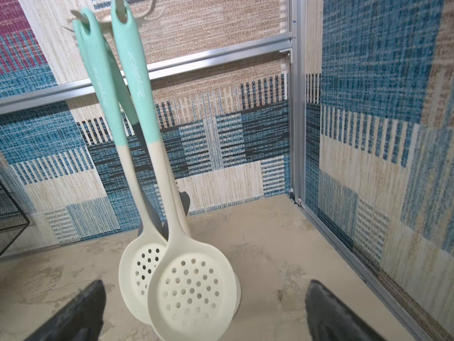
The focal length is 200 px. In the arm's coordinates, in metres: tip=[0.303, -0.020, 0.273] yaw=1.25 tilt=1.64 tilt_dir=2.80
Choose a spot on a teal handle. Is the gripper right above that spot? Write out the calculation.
Teal handle: pixel (126, 35)
Spot straight below the gripper: below the picture
Gap right in the picture ≈ -0.041 m
Gap up in the picture ≈ 0.129 m
Picture right, in the arm's axes = (cos(yaw), sin(yaw)) = (cos(1.25), sin(1.25)) = (0.315, 0.949)
Picture up, in the arm's axes = (-sin(yaw), cos(yaw)) = (-0.949, 0.315)
Move = gap right × picture right + gap up × picture up = -0.041 × (0.315, 0.949) + 0.129 × (-0.949, 0.315) = (-0.135, 0.002) m
Target = tip + move = (0.303, -0.020) + (-0.135, 0.002) = (0.168, -0.018) m
Length of the move = √((-0.135)² + 0.002²) = 0.135 m
Lined up (within 0.02 m)? 0.135 ≥ 0.02, so no
